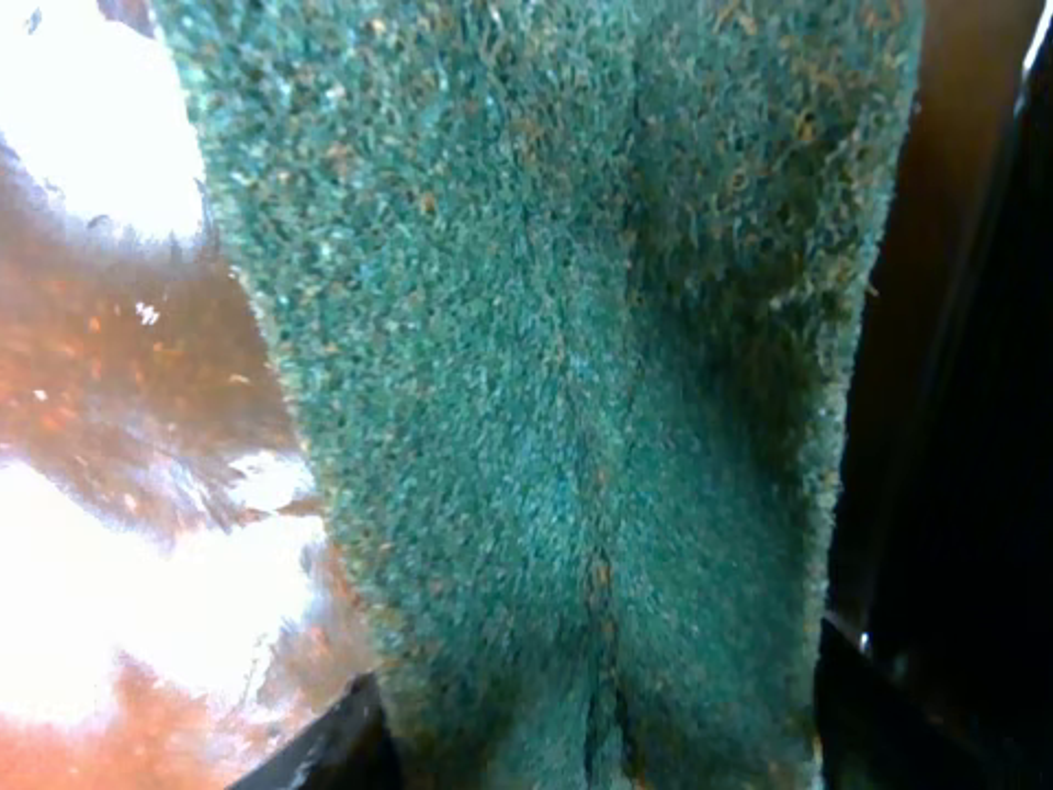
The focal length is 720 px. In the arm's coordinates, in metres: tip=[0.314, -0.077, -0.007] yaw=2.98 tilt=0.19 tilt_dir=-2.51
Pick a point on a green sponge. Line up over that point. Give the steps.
Green sponge: pixel (591, 319)
Spot straight below the gripper: (624, 649)
Gap right in the image ~ -0.005 m
Gap up in the image ~ 0.047 m
Image right, in the arm's axes = (cos(yaw), sin(yaw)) = (cos(2.98), sin(2.98)) = (-0.987, 0.161)
Image up, in the arm's axes = (-sin(yaw), cos(yaw)) = (-0.161, -0.987)
Move = gap right * image right + gap up * image up = -0.005 * (-0.987, 0.161) + 0.047 * (-0.161, -0.987) = (-0.003, -0.047) m
New position = tip + move = (0.314, -0.077) + (-0.003, -0.047) = (0.311, -0.124) m
Length of the move = sqrt((-0.003)**2 + (-0.047)**2) = 0.047 m
Lined up already (within 0.02 m)? 0.047 >= 0.02, so no
